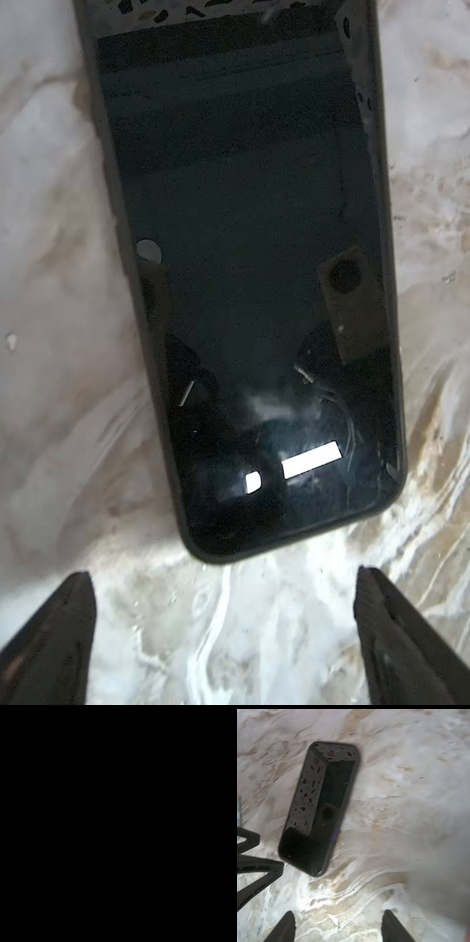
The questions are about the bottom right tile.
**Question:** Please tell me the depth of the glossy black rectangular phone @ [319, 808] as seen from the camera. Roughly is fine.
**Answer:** About 19 centimetres

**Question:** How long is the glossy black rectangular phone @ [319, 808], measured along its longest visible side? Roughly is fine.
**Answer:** About 15 centimetres

